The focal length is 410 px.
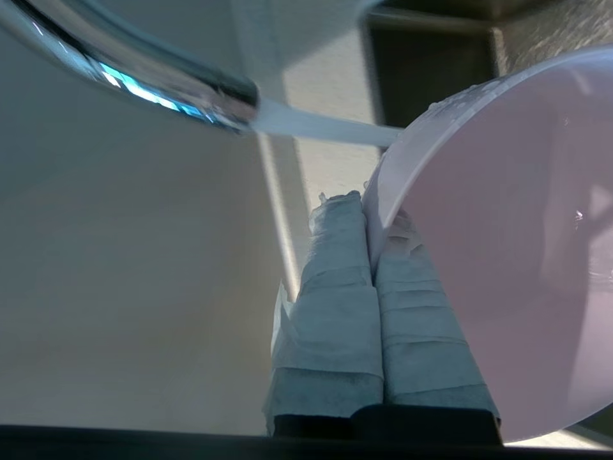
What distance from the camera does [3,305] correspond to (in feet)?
1.37

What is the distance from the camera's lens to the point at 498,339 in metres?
0.17

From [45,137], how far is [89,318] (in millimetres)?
196

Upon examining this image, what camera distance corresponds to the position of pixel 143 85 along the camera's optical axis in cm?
14.8

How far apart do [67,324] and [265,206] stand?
0.27m

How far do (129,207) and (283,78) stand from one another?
0.24m

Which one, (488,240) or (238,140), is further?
(238,140)

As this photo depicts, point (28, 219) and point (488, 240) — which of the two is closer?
point (488, 240)

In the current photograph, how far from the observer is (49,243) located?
0.44 metres

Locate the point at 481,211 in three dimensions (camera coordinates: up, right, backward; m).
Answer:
(0.007, 0.071, -0.163)

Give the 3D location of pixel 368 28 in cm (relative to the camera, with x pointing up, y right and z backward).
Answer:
(21.0, 6.5, -42.5)

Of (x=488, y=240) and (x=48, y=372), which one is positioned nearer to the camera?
(x=488, y=240)

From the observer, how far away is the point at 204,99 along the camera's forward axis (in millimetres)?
161

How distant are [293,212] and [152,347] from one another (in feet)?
0.80

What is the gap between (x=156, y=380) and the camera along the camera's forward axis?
50.3cm

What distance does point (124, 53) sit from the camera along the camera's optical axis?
0.14m

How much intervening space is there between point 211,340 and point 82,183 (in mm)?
243

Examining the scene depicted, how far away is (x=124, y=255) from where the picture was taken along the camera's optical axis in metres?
0.48

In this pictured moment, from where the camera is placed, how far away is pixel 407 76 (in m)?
0.47

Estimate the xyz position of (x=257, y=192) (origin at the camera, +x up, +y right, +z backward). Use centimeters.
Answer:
(5.1, -6.7, -56.8)

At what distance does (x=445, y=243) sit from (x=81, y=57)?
0.15 metres
